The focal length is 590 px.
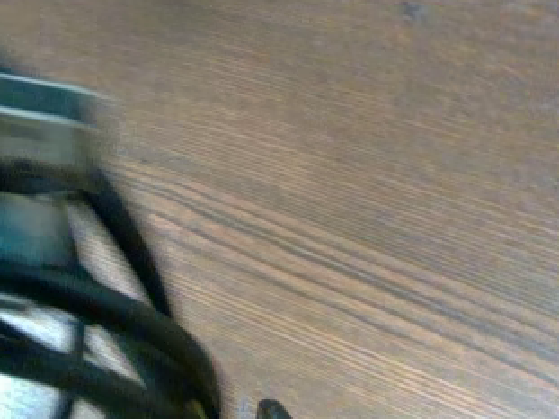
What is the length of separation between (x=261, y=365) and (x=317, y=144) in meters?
0.124

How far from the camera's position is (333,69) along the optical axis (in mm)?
322

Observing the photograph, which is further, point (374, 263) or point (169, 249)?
point (169, 249)

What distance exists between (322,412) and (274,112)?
0.163 metres

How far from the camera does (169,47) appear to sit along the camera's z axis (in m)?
0.347

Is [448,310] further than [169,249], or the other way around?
[169,249]

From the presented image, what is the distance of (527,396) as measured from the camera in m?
0.288

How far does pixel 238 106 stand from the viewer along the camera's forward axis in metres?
0.333

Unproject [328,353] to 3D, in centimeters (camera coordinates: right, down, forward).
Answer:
(2.4, 7.5, 31.1)

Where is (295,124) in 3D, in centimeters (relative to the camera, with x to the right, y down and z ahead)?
(0.8, -4.6, 32.5)

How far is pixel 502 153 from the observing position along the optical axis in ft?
0.980

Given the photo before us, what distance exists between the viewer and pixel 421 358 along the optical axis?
0.300 m

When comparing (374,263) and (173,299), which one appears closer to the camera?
(374,263)

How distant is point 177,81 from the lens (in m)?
0.344

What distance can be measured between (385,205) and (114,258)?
16.0 centimetres

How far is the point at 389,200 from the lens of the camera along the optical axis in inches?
12.19

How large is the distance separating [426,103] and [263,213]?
0.102m

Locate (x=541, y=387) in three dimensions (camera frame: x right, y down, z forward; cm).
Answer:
(12.1, 8.3, 28.7)

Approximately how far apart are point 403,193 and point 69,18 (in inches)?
9.35

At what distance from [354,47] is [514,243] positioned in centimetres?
12.8

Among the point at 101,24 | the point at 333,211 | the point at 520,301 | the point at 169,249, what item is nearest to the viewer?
the point at 520,301

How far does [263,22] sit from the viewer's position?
334mm

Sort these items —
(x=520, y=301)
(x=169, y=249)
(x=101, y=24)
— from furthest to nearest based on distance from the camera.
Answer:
1. (x=101, y=24)
2. (x=169, y=249)
3. (x=520, y=301)
